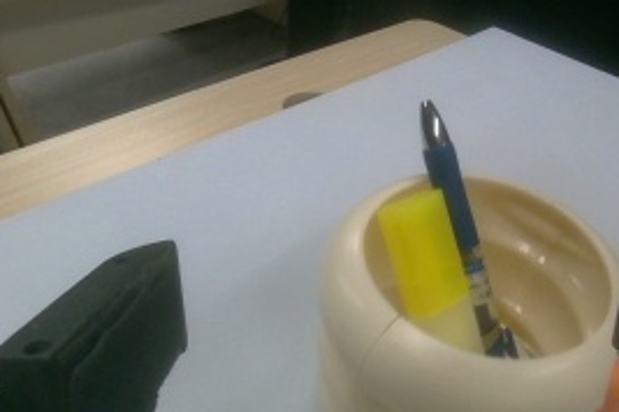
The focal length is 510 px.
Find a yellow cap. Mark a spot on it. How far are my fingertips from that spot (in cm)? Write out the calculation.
Where the fingertips would meet: at (393, 265), depth ≈ 11.4 cm
Yellow cap: at (413, 216), depth ≈ 16.9 cm
Forward = object depth − fingertip depth = 16.9 − 11.4 = 5.5 cm
Right of the fingertips ≈ 1.2 cm
Down from the fingertips ≈ -1.3 cm
Straight-line distance = √(forward² + right² + down²) = √(5.5² + 1.2² + (-1.3)²) = 5.8 cm
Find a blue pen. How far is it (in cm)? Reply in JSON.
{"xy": [441, 151], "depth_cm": 17.5}
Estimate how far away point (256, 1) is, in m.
1.676
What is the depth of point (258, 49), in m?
1.962
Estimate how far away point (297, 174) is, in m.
0.341
